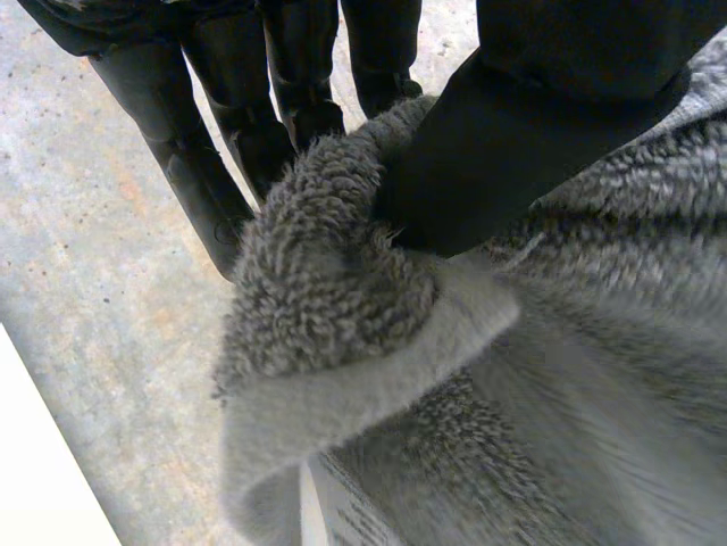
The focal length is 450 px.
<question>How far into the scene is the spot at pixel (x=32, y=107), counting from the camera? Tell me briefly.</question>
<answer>62.3 cm from the camera.</answer>
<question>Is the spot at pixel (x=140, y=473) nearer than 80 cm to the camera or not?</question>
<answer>yes</answer>
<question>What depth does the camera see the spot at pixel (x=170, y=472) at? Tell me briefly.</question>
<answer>Looks like 58.6 cm.</answer>
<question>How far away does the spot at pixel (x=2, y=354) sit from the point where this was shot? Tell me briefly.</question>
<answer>55.9 cm or so.</answer>
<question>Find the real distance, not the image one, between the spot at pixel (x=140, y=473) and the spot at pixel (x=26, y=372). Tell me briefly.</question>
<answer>It comes to 19.7 cm.</answer>
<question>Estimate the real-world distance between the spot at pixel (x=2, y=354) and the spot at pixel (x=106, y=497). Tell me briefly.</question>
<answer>Roughly 22.5 cm.</answer>
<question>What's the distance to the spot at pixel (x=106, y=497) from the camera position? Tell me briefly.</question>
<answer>Its depth is about 57.3 cm.</answer>
